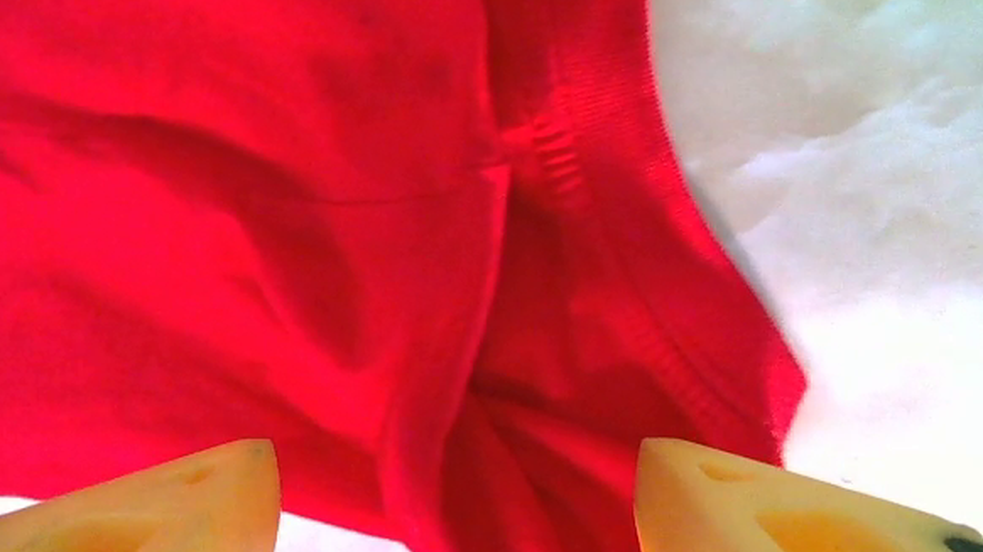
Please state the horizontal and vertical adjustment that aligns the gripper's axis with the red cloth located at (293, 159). left by 3.5 cm, then up by 2.2 cm
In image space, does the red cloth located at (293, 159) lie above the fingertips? yes
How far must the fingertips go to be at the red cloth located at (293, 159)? 7.9 cm
